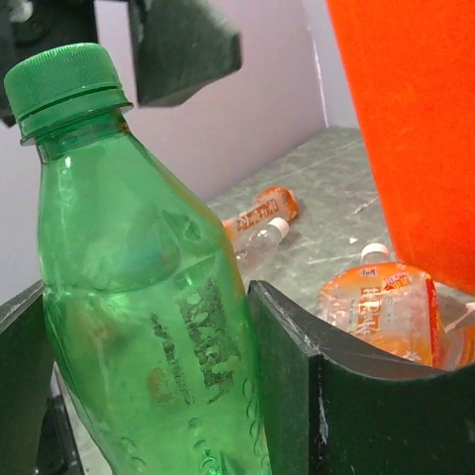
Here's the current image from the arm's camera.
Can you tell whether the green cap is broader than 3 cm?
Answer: No.
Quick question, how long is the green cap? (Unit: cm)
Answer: About 2.8 cm.
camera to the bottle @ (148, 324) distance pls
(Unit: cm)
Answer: About 10.3 cm.
